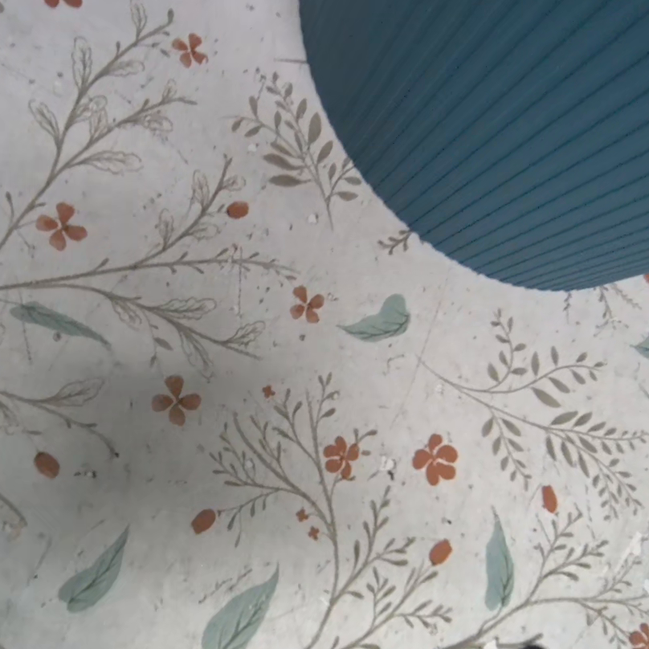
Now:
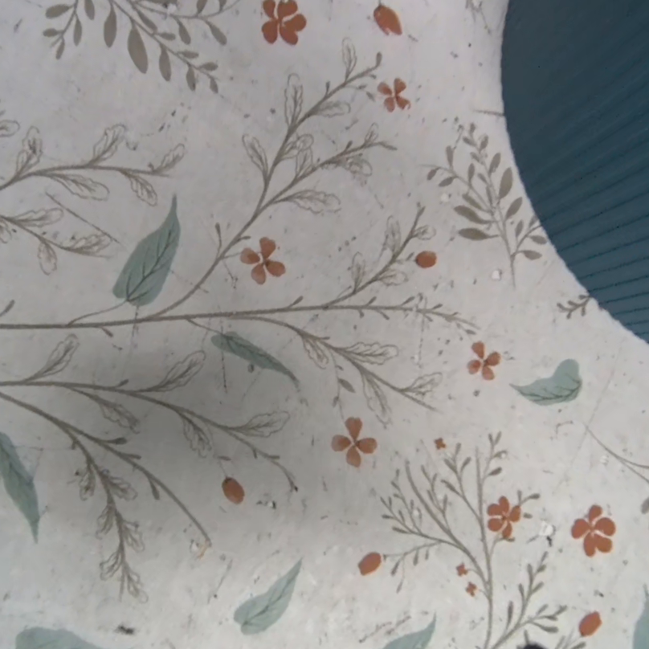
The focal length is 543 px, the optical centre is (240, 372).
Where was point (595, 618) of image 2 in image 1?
[445, 545]
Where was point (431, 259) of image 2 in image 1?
[243, 209]
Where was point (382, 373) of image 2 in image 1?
[201, 328]
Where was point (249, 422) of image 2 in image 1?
[59, 392]
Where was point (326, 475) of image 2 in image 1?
[148, 437]
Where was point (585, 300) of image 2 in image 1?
[406, 234]
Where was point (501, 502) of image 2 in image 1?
[338, 442]
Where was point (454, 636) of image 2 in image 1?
[300, 583]
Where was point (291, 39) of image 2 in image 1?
[75, 2]
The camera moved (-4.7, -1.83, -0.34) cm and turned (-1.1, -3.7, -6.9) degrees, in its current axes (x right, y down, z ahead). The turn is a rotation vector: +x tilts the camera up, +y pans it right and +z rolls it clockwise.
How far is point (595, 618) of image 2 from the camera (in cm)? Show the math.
In image 1: (445, 545)
Lens distortion: small, but non-square pixels can throw off triangulation
Depth by eye ≈ 18.7 cm
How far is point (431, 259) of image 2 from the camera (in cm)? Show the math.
In image 1: (243, 209)
Lens distortion: small, but non-square pixels can throw off triangulation
Depth by eye ≈ 18.8 cm
